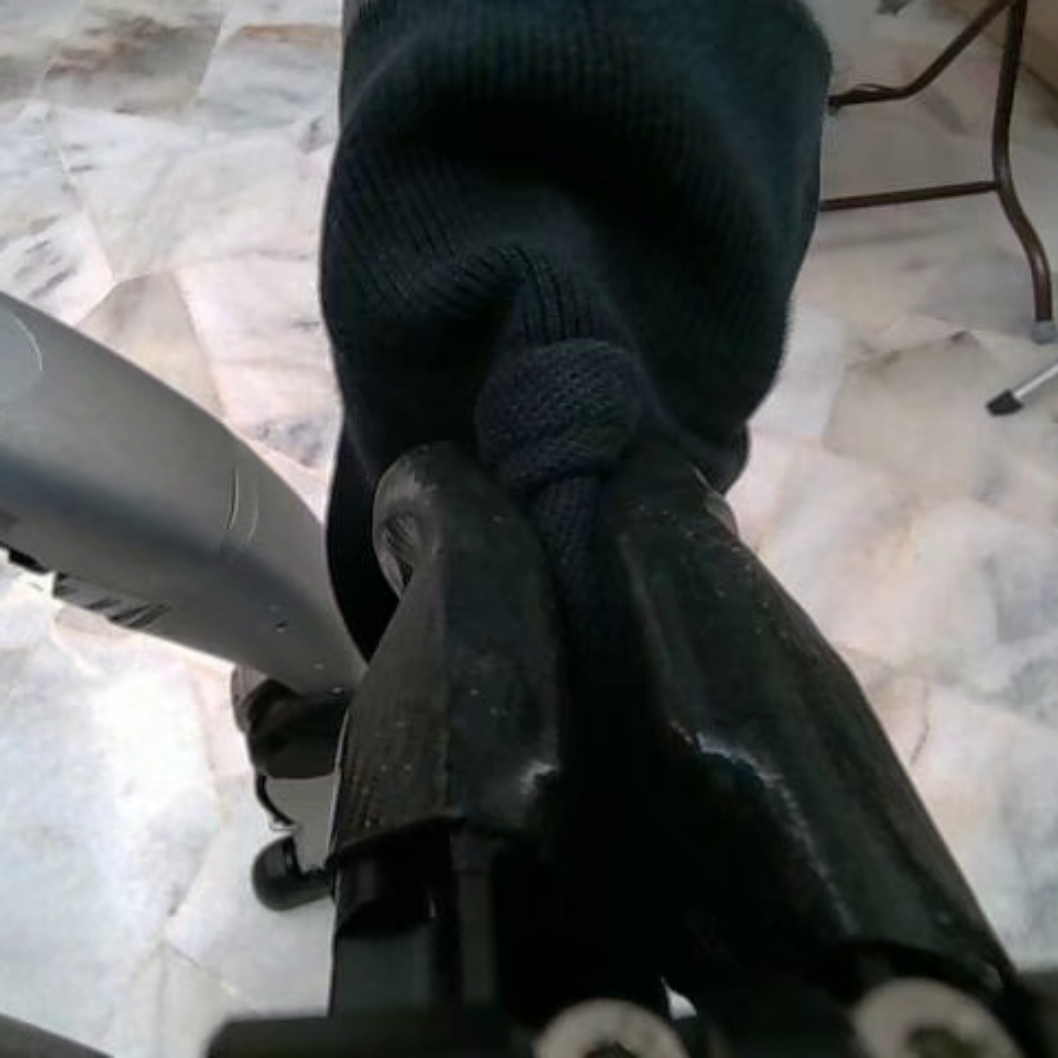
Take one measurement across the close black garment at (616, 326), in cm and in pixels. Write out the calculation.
True size ≈ 5.4 cm
Edges: (329, 326), (783, 326)
Apparent size = 783 − 329 = 454 px
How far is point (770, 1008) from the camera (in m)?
0.061
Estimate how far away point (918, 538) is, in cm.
100.2
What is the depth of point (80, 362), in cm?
30.6
